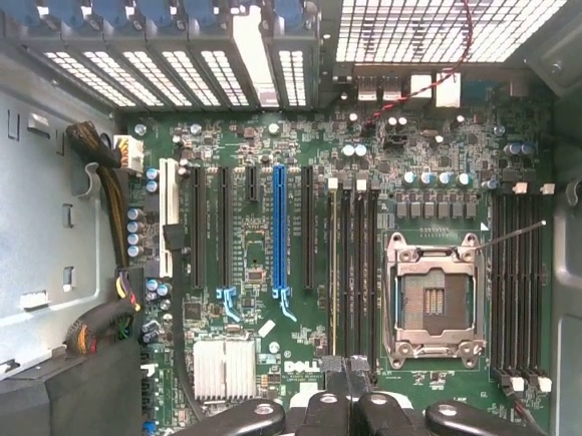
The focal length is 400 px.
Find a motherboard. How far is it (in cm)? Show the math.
Pixel: (339, 225)
Edge pixels: (132, 263), (551, 253)
Span in the image = √((551 - 132)² + (263 - 253)²) = 419 px
Real span ≈ 32.1 cm
Depth = focal length · real span / span in the image = 400 · 32.1 / 419 = 30.6 cm
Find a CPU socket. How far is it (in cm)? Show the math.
Pixel: (433, 283)
Edge pixels: (434, 246), (434, 357)
Span in the image = 357 - 246 = 111 px
Real span ≈ 8.4 cm
Depth = focal length · real span / span in the image = 400 · 8.4 / 111 = 30.3 cm
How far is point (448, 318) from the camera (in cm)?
29.9
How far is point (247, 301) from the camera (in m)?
0.299
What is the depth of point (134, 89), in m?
0.253
